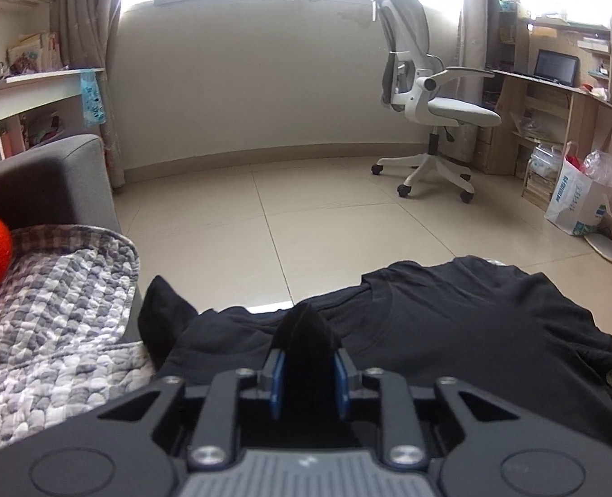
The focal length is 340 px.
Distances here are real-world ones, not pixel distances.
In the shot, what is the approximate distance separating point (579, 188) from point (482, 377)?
5.231 feet

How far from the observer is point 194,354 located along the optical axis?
222 mm

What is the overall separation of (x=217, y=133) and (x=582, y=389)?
6.655 ft

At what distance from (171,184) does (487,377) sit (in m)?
1.873

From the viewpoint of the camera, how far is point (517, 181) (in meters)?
1.951

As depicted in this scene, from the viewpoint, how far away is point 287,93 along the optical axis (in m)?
1.877

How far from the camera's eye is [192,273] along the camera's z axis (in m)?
1.070

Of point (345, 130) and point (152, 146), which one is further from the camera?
point (345, 130)

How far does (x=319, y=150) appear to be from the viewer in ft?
6.860

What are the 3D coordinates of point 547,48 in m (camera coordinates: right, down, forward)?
(1.617, -1.413, 1.551)

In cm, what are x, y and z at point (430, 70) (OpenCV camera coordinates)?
(52.9, -78.4, 125.4)

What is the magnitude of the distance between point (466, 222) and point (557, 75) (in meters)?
1.376

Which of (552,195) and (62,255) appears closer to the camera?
(62,255)

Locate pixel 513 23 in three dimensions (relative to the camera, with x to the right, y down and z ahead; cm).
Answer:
(146.6, -167.2, 168.9)

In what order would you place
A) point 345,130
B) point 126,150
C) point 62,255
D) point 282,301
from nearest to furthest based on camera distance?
point 62,255 < point 282,301 < point 126,150 < point 345,130

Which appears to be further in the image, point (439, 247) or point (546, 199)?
point (546, 199)

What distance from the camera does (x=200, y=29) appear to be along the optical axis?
1.566m

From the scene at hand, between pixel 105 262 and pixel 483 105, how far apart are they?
2262 millimetres

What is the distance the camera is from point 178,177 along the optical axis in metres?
1.878

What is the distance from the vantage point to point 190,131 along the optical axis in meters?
1.844

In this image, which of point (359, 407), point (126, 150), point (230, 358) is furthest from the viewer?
point (126, 150)

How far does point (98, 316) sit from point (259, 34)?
184.7 cm

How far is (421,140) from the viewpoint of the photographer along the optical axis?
2.202 m
